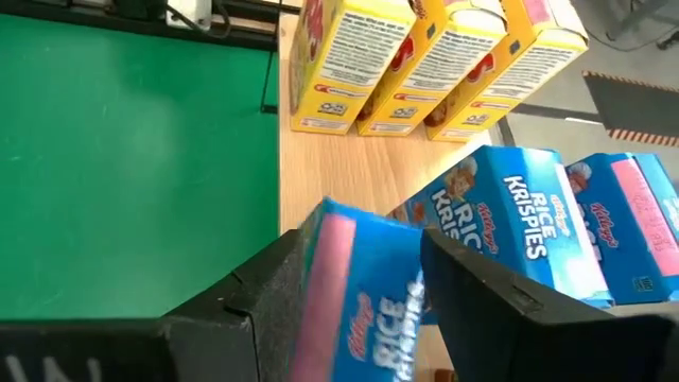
Input: Depth-wise, which is further back, point (674, 149) or point (382, 37)?
Output: point (674, 149)
Input: Let me know the depth of point (549, 233).
Output: approximately 13.2 cm
Input: checking depth order, point (607, 52) or point (52, 196) nearer the camera?
Output: point (52, 196)
